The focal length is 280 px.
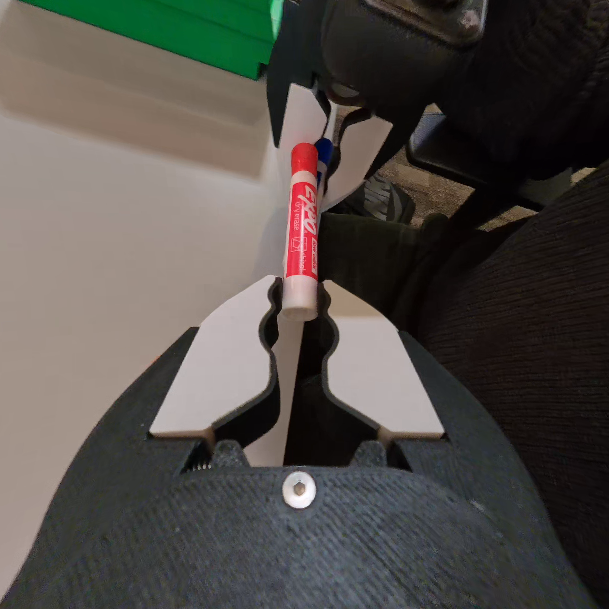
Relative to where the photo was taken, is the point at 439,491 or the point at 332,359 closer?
the point at 439,491

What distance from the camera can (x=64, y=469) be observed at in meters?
0.22

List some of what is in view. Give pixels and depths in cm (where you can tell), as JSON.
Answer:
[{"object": "red dry-erase marker", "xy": [302, 220], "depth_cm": 15.2}, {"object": "blue marker", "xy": [323, 149]}, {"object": "white table", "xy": [80, 256], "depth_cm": 25.5}, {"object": "shoe", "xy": [385, 199], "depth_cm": 104.4}, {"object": "green box", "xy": [152, 16], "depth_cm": 28.5}]

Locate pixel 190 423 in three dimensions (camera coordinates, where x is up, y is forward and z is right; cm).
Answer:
(-2.8, 6.5, -2.7)

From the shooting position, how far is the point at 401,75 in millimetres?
80

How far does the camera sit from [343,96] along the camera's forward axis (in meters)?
0.18

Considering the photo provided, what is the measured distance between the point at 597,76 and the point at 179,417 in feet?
1.27

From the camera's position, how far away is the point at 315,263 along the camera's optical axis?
14.5cm

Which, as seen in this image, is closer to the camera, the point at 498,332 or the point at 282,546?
the point at 282,546

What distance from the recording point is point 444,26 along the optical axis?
0.226 ft

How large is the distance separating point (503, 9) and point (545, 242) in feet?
0.56

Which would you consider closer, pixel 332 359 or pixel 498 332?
pixel 332 359

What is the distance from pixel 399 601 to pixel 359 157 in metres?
0.21

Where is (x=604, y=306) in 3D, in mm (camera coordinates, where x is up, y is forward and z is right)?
(-1, 188, 202)

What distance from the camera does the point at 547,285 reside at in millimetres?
217

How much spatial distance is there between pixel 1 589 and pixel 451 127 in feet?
1.91

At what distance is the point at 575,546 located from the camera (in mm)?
190

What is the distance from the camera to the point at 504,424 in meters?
0.23
